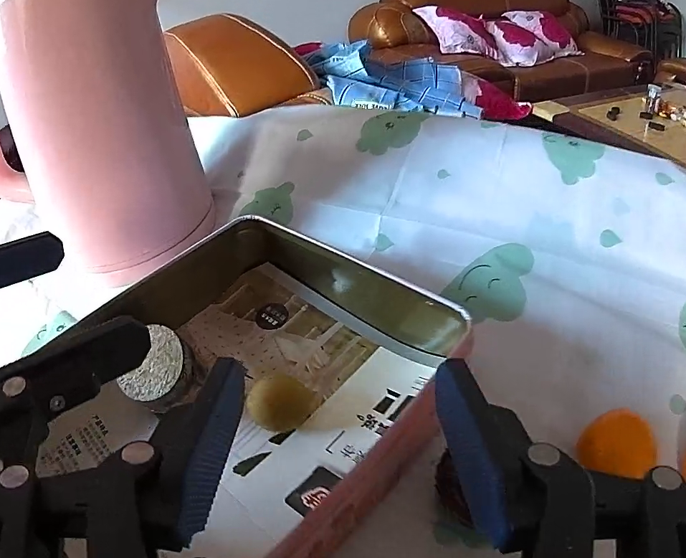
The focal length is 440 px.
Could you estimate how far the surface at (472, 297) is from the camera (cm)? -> The depth is 24.8 cm.
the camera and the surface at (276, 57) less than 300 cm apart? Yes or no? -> yes
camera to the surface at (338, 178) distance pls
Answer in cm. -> Maybe 31.3 cm.
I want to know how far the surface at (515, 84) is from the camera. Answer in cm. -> Roughly 191.1 cm.
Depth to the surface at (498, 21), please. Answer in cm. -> 219.1 cm, roughly.
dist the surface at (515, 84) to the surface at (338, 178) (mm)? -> Around 2017 mm, point to point.
